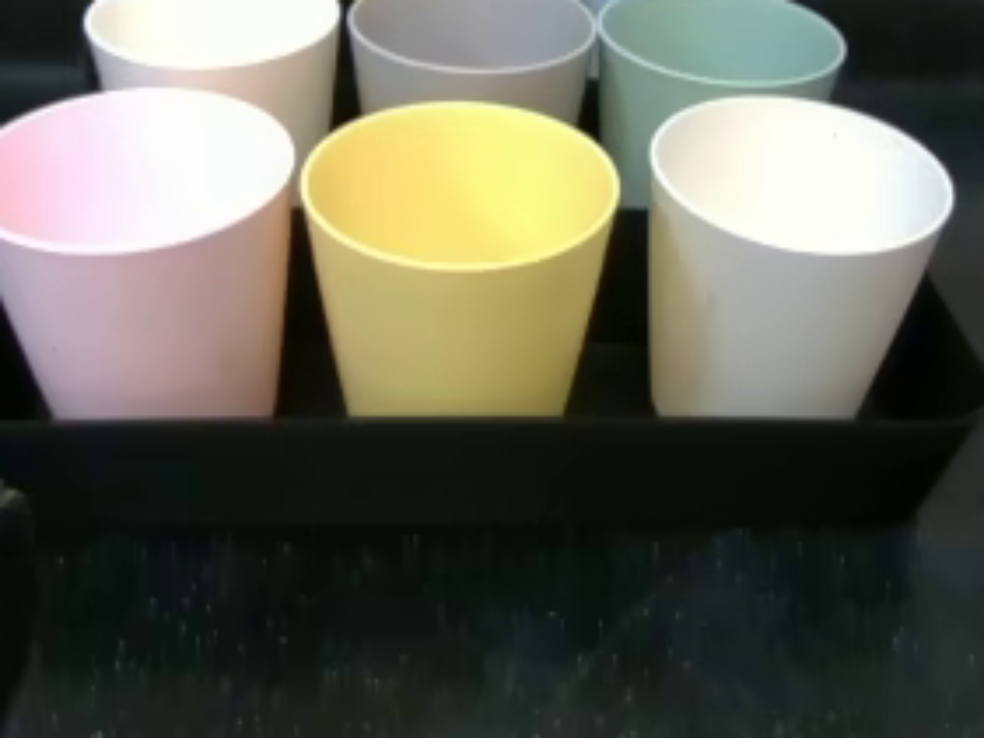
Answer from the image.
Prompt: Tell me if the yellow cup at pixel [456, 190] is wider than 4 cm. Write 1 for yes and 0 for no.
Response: 1

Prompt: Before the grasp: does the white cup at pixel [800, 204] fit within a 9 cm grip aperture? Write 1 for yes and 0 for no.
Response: 1

